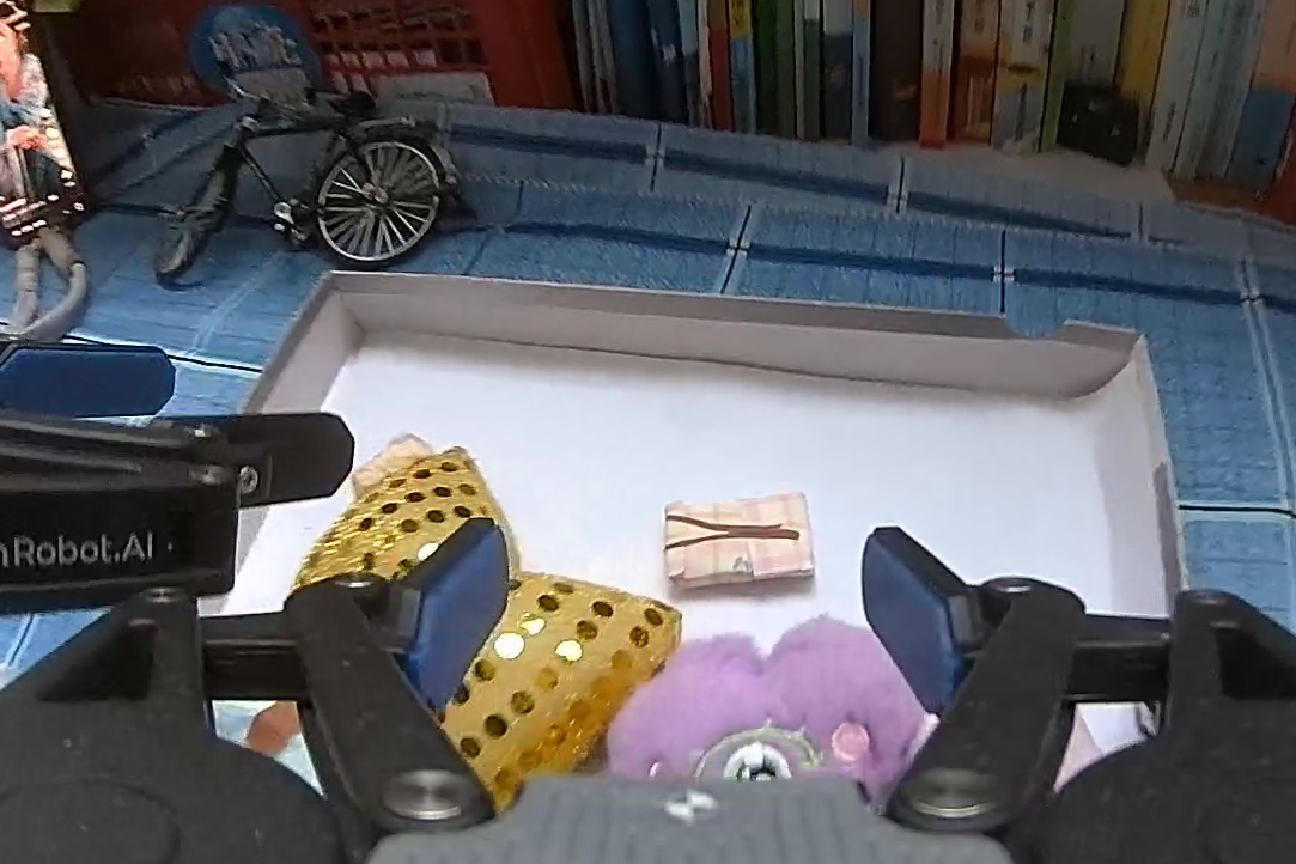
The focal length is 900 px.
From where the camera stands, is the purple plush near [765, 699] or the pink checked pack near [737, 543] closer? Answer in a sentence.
Checking the purple plush near [765, 699] against the pink checked pack near [737, 543], the one with less depth is the purple plush.
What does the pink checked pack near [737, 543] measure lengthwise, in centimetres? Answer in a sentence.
The object referred to as the pink checked pack near [737, 543] is roughly 4.5 centimetres long.
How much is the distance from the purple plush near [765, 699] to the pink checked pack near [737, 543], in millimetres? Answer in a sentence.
Going straight from the purple plush near [765, 699] to the pink checked pack near [737, 543] covers 66 millimetres.
